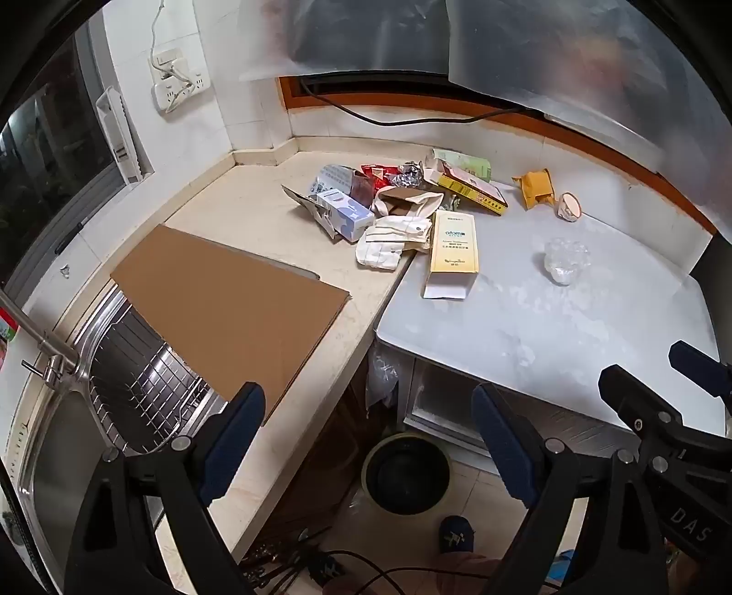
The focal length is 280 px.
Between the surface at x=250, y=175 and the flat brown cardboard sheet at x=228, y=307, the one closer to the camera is the flat brown cardboard sheet at x=228, y=307.
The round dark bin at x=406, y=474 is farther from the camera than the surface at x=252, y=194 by 0.264 meters.
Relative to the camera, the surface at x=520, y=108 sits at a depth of 0.322 meters.
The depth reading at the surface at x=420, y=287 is 0.317 meters.
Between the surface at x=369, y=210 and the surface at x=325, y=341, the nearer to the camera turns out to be the surface at x=325, y=341.
